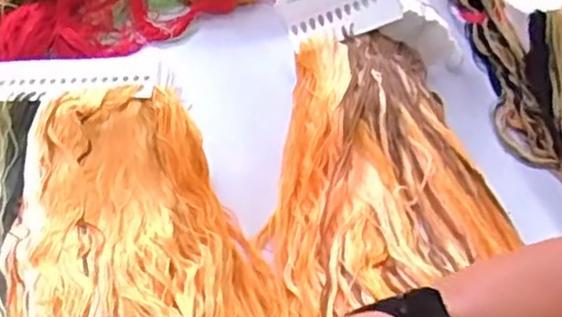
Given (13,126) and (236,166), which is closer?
(13,126)

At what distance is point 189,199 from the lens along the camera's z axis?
62.5 cm

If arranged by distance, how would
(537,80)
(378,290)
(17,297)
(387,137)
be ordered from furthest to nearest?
(537,80), (387,137), (378,290), (17,297)

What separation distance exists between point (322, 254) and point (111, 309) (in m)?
0.22

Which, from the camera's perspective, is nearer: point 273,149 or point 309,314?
point 309,314

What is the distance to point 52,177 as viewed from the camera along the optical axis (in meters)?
0.60

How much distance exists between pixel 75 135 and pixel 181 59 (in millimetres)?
290

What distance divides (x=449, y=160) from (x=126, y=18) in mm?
478

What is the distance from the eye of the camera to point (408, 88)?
2.379ft

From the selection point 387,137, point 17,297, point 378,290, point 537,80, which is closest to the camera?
point 17,297

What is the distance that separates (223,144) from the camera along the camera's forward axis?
35.27 inches

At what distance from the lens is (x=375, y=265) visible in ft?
2.08

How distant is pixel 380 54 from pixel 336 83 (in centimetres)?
6.2

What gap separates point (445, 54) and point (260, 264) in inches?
15.89

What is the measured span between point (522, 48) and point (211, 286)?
1.813ft

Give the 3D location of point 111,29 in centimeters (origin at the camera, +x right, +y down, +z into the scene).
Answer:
(-23.3, -17.8, 88.0)

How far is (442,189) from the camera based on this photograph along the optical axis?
26.26 inches

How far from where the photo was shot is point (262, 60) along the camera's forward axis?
89.2cm

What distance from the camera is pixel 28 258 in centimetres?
54.8

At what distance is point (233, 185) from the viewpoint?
0.92 m

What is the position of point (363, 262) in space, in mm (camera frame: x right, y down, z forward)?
(77, 98, 636)

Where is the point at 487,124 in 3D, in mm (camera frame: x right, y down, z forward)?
(264, -44, 868)

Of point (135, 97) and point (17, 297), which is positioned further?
point (135, 97)
